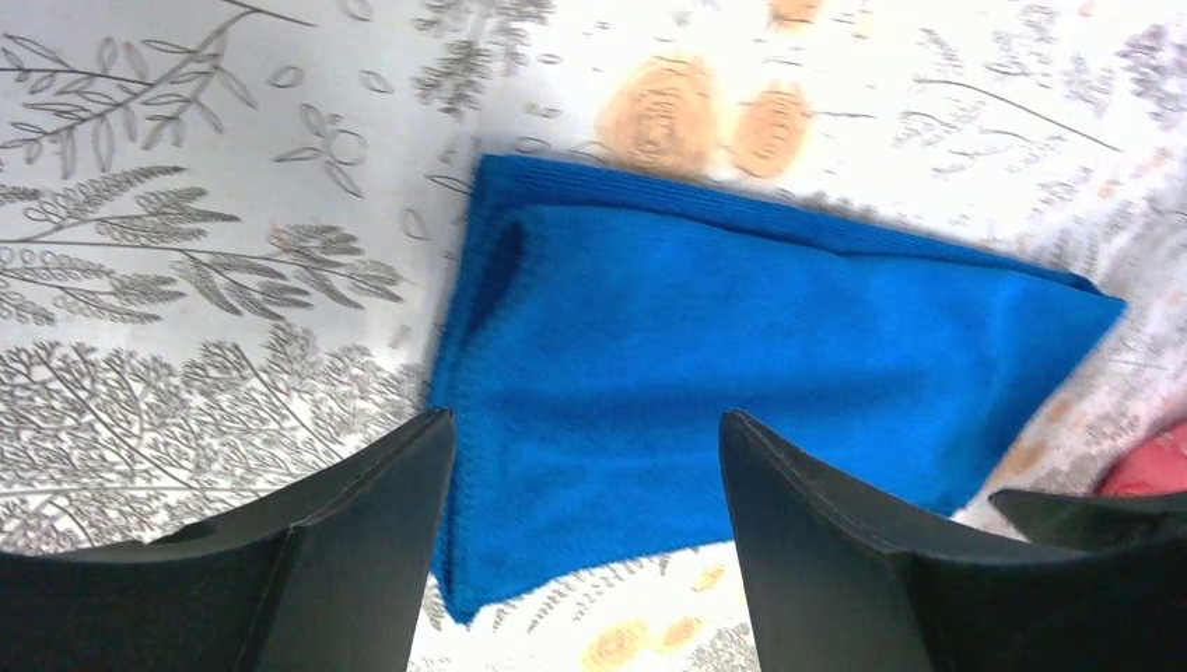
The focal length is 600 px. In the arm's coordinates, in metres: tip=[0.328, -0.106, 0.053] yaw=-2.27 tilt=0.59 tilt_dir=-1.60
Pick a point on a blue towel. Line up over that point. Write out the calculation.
Blue towel: pixel (665, 301)
Going straight down, the gripper lands at: (525, 348)
Error right in the image ≈ 0.047 m
Error up in the image ≈ 0.006 m
Image right, in the arm's axes = (cos(yaw), sin(yaw)) = (cos(-2.27), sin(-2.27)) = (-0.644, -0.765)
Image up, in the arm's axes = (-sin(yaw), cos(yaw)) = (0.765, -0.644)
Move = error right · image right + error up · image up = 0.047 · (-0.644, -0.765) + 0.006 · (0.765, -0.644) = (-0.026, -0.040) m
Target = tip + move = (0.328, -0.106) + (-0.026, -0.040) = (0.302, -0.146) m
Distance to move = √((-0.026)² + (-0.040)²) = 0.048 m
Lined up to begin with (within 0.02 m)? 0.048 ≥ 0.02, so no
